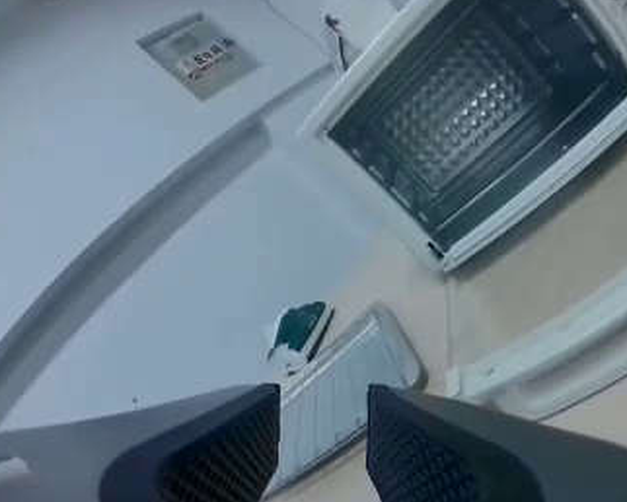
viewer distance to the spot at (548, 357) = 13.0 cm
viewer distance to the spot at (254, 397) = 9.6 cm
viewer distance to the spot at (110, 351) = 103.3 cm
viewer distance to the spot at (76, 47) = 109.1 cm
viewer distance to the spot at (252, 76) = 138.7 cm
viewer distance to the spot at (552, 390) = 14.1 cm
